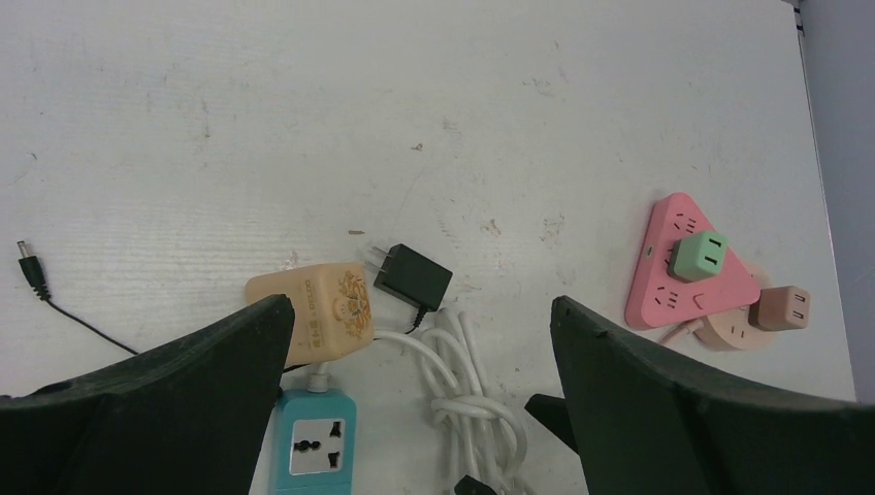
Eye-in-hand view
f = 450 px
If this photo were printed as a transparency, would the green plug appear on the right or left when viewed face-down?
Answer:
left
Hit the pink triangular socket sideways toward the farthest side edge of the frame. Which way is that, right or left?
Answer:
left
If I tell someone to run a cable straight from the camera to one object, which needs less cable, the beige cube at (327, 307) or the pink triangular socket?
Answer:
the beige cube
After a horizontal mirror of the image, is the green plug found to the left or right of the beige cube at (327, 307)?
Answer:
left
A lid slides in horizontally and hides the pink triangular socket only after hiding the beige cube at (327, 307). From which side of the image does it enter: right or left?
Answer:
left
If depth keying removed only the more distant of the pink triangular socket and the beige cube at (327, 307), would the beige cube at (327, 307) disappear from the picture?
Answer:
no
